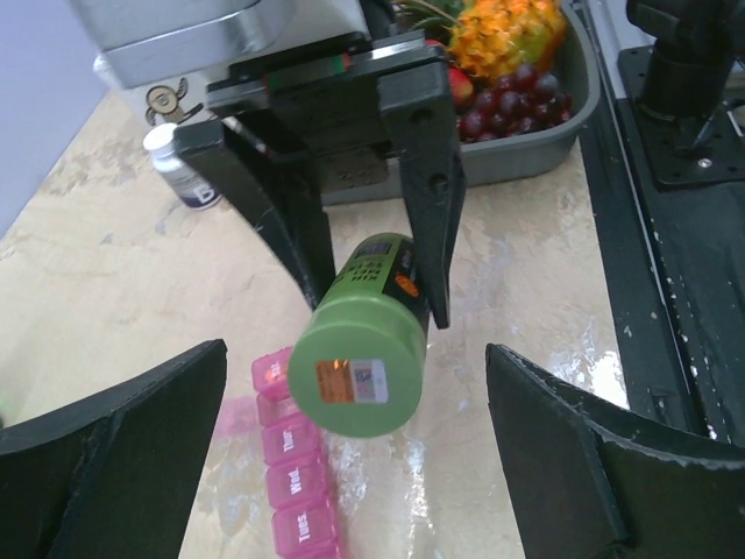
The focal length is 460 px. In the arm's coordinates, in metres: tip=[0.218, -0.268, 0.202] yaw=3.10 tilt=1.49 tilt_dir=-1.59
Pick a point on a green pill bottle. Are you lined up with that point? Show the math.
Green pill bottle: pixel (355, 372)
Spot straight below the gripper: (364, 371)
Error right in the picture ≈ -0.004 m
Error up in the picture ≈ 0.001 m
Picture right, in the arm's axes = (cos(yaw), sin(yaw)) = (cos(3.10), sin(3.10)) = (-0.999, 0.042)
Picture up, in the arm's axes = (-sin(yaw), cos(yaw)) = (-0.042, -0.999)
Move = error right * picture right + error up * picture up = -0.004 * (-0.999, 0.042) + 0.001 * (-0.042, -0.999) = (0.004, -0.001) m
Target = tip + move = (0.218, -0.268) + (0.004, -0.001) = (0.222, -0.269) m
Distance to move = sqrt(0.004^2 + (-0.001)^2) = 0.004 m
Lined up (within 0.02 m)? 0.004 < 0.02, so yes
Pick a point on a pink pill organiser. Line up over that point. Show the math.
Pink pill organiser: pixel (298, 476)
Spot straight below the gripper: (364, 371)
Error right in the picture ≈ -0.093 m
Error up in the picture ≈ 0.006 m, after correcting for the viewing angle (in raw pixels, the point is below the landing spot)
Picture right, in the arm's axes = (cos(yaw), sin(yaw)) = (cos(3.10), sin(3.10)) = (-0.999, 0.042)
Picture up, in the arm's axes = (-sin(yaw), cos(yaw)) = (-0.042, -0.999)
Move = error right * picture right + error up * picture up = -0.093 * (-0.999, 0.042) + 0.006 * (-0.042, -0.999) = (0.093, -0.010) m
Target = tip + move = (0.218, -0.268) + (0.093, -0.010) = (0.311, -0.278) m
Distance to move = sqrt(0.093^2 + (-0.010)^2) = 0.094 m
Lined up to begin with (within 0.02 m)? 0.094 >= 0.02, so no
